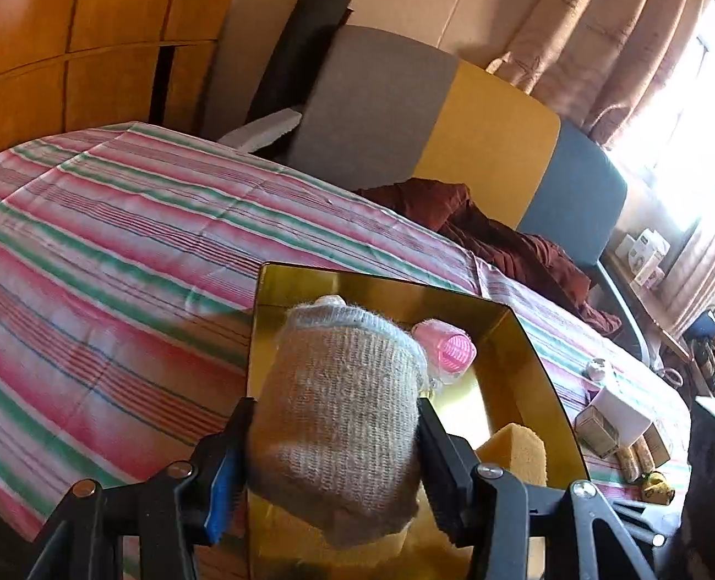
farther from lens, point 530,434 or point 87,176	Point 87,176
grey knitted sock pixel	340,425
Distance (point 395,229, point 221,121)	114 centimeters
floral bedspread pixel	Can't see any floral bedspread
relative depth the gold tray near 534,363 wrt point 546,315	-20 centimeters
